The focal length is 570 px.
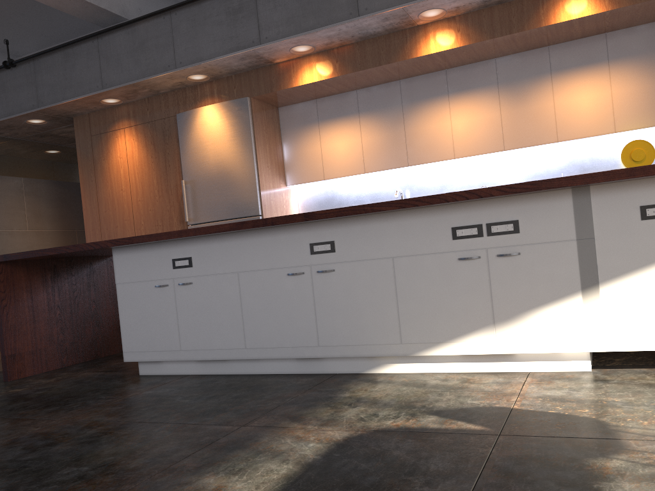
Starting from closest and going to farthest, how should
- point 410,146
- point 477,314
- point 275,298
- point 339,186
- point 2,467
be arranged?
point 2,467 → point 477,314 → point 275,298 → point 410,146 → point 339,186

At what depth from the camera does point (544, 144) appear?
530cm

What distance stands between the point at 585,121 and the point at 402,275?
305 cm

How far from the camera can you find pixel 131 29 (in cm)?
589

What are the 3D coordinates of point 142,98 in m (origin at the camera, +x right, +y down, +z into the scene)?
(-2.39, -1.83, 6.47)

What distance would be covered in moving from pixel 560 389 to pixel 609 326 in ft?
1.41

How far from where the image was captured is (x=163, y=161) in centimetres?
642

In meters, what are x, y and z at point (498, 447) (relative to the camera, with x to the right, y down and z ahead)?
(0.50, 0.64, 1.92)

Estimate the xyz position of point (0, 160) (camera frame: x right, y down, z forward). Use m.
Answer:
(-4.59, -1.28, 7.42)

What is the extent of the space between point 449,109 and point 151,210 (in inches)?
138

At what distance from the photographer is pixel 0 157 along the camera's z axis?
742cm

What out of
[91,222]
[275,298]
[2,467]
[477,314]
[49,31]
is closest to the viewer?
[2,467]

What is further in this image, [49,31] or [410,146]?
[49,31]

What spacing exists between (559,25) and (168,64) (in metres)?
3.72

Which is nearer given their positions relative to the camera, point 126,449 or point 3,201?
point 126,449

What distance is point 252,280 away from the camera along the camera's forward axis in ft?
11.5

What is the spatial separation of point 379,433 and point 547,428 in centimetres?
62

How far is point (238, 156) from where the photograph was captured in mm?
5949

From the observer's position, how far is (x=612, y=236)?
2.70 metres

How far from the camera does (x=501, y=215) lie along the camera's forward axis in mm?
2892

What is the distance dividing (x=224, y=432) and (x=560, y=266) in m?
1.76

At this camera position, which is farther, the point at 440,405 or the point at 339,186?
the point at 339,186

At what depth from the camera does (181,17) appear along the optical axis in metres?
5.63
